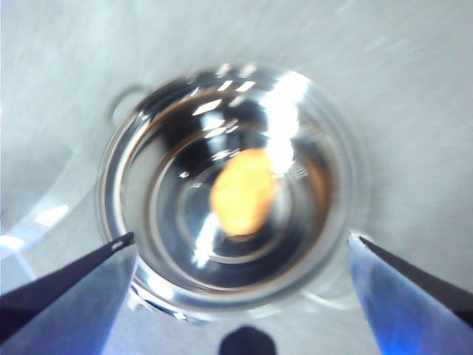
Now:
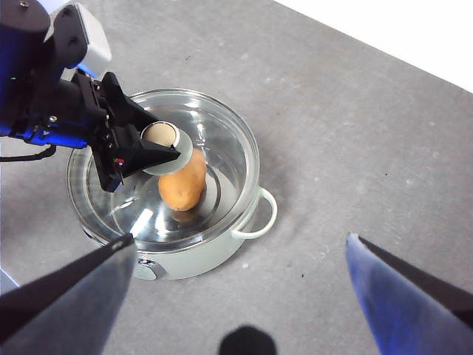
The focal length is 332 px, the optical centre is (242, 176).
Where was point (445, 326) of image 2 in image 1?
on the gripper
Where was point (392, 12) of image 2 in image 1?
out of view
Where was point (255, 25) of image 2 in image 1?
out of view
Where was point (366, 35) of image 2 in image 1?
out of view
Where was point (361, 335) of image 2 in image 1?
out of view
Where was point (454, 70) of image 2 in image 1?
out of view
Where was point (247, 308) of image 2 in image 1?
out of view
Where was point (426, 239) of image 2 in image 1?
out of view
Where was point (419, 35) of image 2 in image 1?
out of view
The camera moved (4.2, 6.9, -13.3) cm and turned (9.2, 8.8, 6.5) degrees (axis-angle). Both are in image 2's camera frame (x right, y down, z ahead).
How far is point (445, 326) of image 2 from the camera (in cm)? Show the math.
In image 1: it moves with the camera, so can't triangulate
Estimated depth ≈ 7.9 cm
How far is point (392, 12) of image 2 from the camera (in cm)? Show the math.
In image 1: out of view, so can't triangulate
Estimated depth ≈ 65.7 cm
